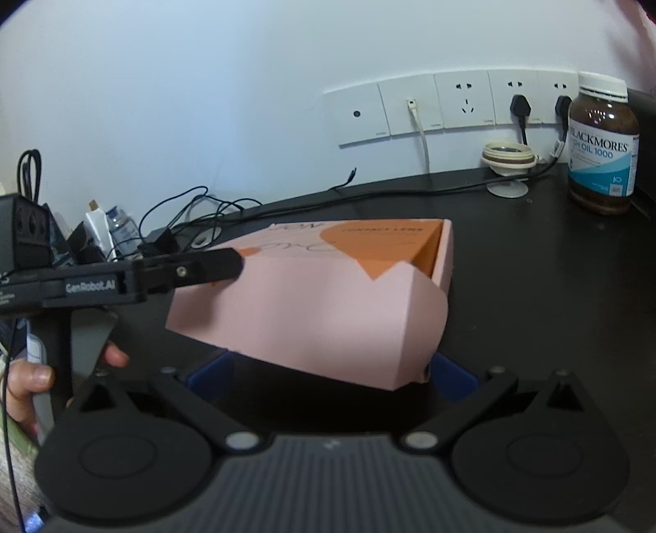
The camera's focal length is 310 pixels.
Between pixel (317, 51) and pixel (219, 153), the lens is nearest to pixel (317, 51).
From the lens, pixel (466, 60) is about 325 mm away.
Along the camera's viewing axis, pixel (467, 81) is 343 mm out.
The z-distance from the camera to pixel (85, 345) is 145 mm.
